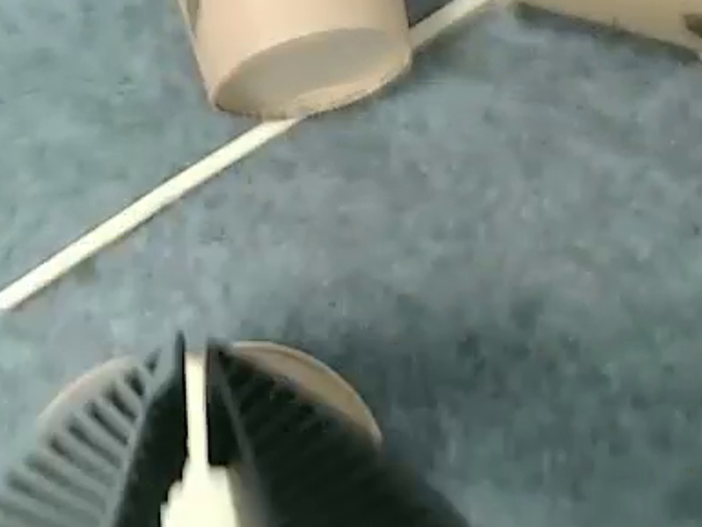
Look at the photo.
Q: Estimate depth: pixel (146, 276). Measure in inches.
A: Its depth is about 7.9 inches.
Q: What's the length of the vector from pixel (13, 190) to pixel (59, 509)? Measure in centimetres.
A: Straight line: 13.1 centimetres.
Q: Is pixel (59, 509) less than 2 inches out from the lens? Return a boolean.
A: False
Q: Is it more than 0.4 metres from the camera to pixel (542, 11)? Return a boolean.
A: False
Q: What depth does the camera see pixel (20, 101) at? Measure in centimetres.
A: It's roughly 20.1 centimetres from the lens.
